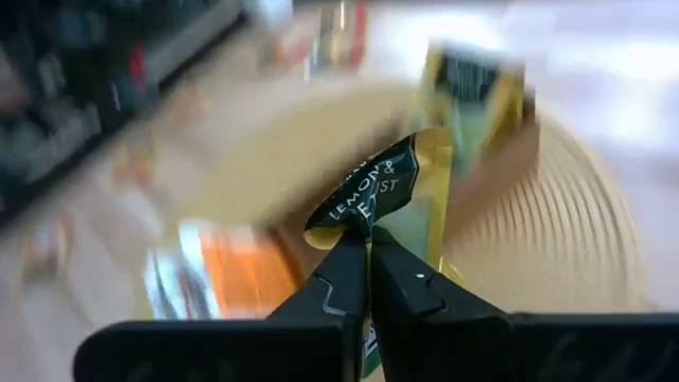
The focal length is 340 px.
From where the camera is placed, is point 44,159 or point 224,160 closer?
point 224,160

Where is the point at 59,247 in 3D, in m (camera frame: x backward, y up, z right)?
(-0.388, -0.066, -0.315)

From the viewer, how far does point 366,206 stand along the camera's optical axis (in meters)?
0.105

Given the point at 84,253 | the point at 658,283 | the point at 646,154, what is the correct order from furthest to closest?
the point at 84,253, the point at 646,154, the point at 658,283

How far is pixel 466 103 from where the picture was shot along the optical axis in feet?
0.745

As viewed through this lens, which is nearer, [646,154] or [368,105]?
[646,154]

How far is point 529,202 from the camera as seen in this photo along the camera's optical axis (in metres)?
0.227

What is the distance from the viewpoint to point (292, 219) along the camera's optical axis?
253mm

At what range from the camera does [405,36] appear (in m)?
0.404

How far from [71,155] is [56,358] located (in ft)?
1.073

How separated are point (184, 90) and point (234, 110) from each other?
0.154 m

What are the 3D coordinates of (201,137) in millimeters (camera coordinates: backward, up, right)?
(-428, 65, -170)

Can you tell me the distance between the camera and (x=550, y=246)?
0.207 metres

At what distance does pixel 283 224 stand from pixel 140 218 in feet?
0.690

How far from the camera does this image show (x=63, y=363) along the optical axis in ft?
0.928

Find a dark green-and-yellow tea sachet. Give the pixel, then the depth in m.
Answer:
(395, 190), 0.111 m

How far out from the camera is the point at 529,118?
0.262m

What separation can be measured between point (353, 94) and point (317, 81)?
0.064 metres
